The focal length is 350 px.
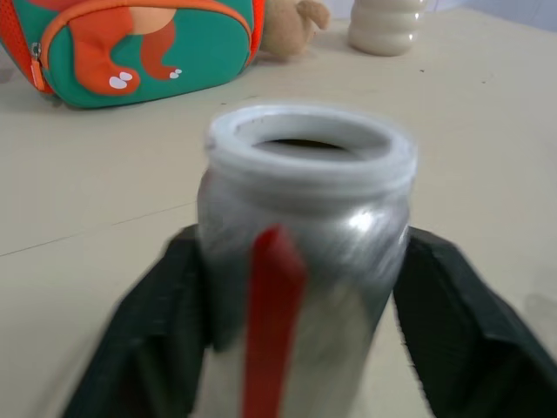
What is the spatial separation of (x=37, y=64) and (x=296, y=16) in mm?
277

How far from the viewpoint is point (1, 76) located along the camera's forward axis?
37.3 centimetres

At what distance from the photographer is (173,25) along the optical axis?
1.030 ft

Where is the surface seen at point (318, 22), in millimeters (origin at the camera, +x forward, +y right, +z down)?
(409, 49, -225)

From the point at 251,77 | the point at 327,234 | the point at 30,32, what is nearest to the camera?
the point at 327,234

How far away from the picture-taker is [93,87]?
297 mm

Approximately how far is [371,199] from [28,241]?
210 mm

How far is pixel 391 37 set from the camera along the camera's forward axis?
1.525 ft

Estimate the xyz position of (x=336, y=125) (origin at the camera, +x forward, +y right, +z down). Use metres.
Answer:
(0.079, 0.013, -0.019)

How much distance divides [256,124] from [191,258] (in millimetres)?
32

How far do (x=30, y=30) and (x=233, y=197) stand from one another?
332 millimetres

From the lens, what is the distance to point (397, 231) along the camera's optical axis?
66mm

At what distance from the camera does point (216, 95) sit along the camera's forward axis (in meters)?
0.36

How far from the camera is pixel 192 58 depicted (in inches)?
13.25

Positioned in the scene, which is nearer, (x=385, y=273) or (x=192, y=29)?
(x=385, y=273)

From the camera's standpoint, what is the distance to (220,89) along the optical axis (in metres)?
0.37

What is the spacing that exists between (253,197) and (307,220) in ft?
0.03

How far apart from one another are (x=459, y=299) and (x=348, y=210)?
25mm

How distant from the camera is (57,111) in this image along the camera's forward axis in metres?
0.32

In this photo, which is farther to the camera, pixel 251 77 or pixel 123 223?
pixel 251 77

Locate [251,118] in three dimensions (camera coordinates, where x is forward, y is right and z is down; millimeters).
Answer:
(77, -6, -20)

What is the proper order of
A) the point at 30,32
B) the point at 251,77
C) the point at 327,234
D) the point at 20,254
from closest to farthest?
the point at 327,234 < the point at 20,254 < the point at 30,32 < the point at 251,77

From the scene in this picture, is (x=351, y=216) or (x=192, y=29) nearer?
(x=351, y=216)
